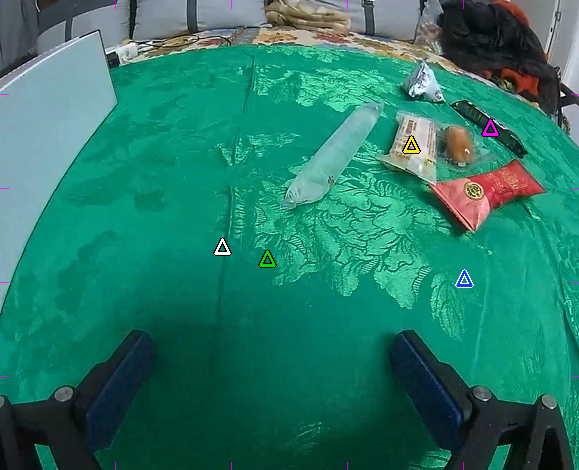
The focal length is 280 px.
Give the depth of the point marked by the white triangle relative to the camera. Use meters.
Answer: 0.140
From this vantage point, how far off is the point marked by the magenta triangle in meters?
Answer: 0.255
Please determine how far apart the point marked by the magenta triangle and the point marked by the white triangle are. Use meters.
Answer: 0.326
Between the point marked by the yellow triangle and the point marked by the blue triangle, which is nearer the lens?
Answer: point marked by the blue triangle
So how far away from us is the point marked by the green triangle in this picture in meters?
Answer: 0.136
